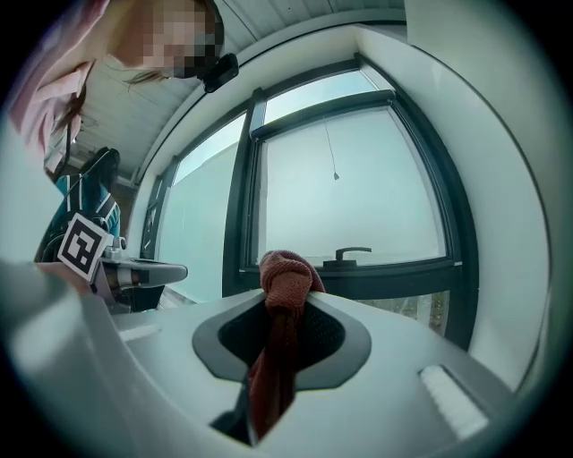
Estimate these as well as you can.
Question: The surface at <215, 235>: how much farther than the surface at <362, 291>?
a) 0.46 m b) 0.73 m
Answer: a

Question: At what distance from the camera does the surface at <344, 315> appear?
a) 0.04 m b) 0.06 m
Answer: b

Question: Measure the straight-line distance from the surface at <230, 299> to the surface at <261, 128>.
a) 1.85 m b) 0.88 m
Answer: b

